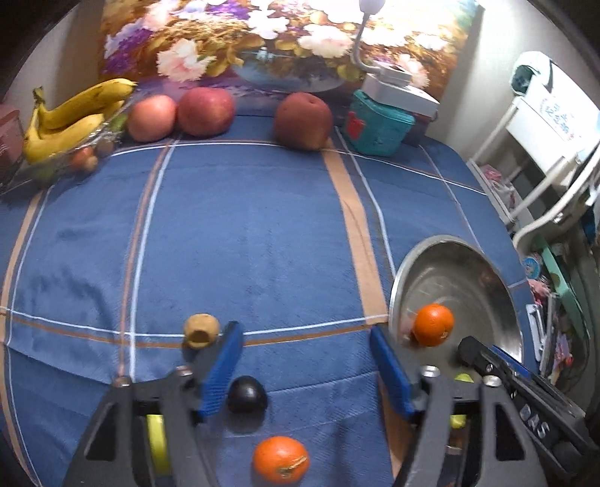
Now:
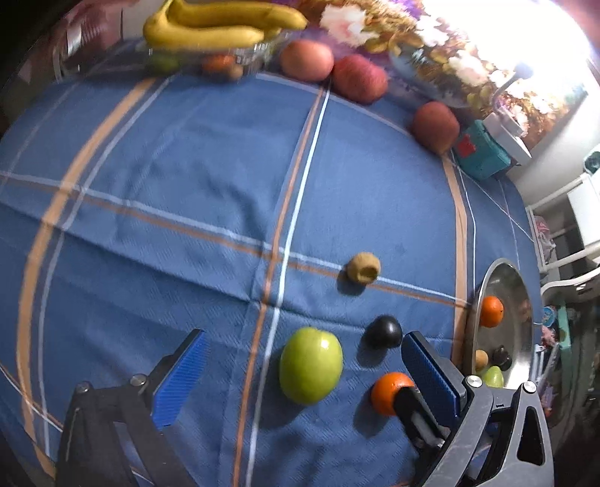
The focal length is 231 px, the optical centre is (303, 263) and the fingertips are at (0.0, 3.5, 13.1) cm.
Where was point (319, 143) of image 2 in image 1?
[158, 204]
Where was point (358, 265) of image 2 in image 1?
[186, 332]
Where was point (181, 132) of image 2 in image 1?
[56, 240]
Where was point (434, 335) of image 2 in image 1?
[337, 376]
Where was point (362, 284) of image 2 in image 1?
[201, 349]
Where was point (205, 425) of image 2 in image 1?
out of view
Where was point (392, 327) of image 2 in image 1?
[252, 390]
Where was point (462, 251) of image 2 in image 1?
[364, 253]
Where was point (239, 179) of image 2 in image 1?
[90, 274]
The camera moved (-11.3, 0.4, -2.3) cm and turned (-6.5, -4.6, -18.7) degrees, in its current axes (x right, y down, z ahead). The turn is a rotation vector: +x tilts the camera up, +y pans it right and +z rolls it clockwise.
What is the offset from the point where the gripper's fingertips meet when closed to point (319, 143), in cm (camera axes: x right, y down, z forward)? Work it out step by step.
In image 1: (158, 204)
Lens distortion: too large to triangulate
Depth by eye ≈ 20.6 cm
Right of the camera ≈ 1.6 cm
Down from the camera ≈ -11.9 cm
From the fingertips = (right, down, depth) - fingertips = (1.6, -11.9, 20.6) - (0.0, 3.5, 13.1) = (1.6, -15.4, 7.5) cm
Between the fingers? no
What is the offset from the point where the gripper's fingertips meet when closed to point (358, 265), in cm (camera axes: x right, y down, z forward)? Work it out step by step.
In image 1: (186, 332)
Lens distortion: too large to triangulate
Depth by eye ≈ 16.6 cm
Right of the camera = (x - centre x) * depth / focal length = (358 - 303) * 16.6 / 231 = 4.0 cm
Down from the camera = (y - centre y) * depth / focal length = (265 - 263) * 16.6 / 231 = 0.1 cm
From the fingertips = (right, down, depth) - fingertips = (4.0, 0.1, 16.6) - (0.0, 3.5, 13.1) = (4.0, -3.4, 3.5) cm
Between the fingers? no
